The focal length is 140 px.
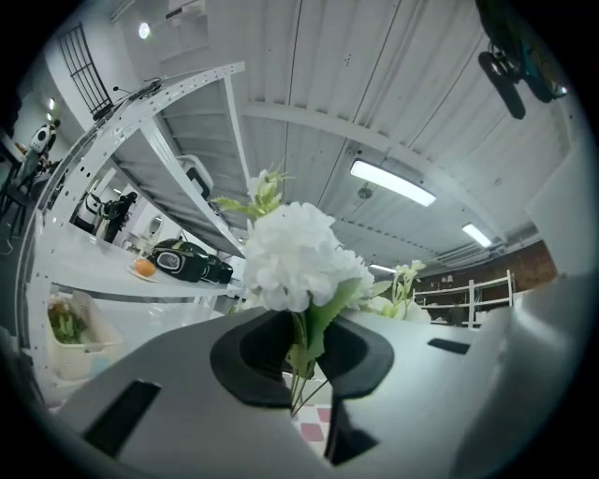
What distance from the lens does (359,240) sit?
144.65 inches

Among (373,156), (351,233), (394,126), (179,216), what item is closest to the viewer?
(179,216)

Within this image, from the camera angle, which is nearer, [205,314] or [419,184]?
[205,314]

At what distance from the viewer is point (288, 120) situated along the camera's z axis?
122.1 centimetres

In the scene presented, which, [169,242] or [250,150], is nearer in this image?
[169,242]

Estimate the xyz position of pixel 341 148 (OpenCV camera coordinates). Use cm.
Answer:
(55.6, -108.6, 158.1)

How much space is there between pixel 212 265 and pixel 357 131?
1952 millimetres

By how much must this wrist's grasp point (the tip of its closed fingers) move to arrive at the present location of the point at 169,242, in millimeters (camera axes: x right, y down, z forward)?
(-855, 5, 642)

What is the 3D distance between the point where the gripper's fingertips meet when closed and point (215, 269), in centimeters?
138.3

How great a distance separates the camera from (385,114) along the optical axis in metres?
1.042

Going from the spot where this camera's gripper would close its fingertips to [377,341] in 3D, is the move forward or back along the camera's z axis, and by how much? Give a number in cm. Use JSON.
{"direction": "back", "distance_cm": 5.5}

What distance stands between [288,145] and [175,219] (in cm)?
160.8

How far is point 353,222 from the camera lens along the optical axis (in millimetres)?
3012

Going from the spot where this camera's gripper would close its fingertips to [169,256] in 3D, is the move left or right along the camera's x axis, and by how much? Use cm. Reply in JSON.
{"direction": "left", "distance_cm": 79.1}

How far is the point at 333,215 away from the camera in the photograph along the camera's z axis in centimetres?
299.4

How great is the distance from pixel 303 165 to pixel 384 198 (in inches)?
56.97

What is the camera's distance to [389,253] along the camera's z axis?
385.6 cm

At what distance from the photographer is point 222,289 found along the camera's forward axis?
1.057 m

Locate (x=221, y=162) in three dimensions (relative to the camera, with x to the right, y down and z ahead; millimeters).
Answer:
(-541, -514, 876)

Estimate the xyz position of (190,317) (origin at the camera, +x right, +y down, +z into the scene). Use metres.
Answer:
(-1.037, 0.815, 1.060)

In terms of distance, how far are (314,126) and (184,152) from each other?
121.6cm

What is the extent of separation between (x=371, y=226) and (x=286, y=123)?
8.671 feet

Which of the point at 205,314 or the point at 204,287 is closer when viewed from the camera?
the point at 204,287

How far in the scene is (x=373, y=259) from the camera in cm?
468.0

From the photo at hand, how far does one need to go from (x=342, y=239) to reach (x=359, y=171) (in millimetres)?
2689

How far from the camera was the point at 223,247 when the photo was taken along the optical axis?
1536mm

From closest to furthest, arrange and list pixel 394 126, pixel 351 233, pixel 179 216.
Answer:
pixel 179 216 < pixel 394 126 < pixel 351 233
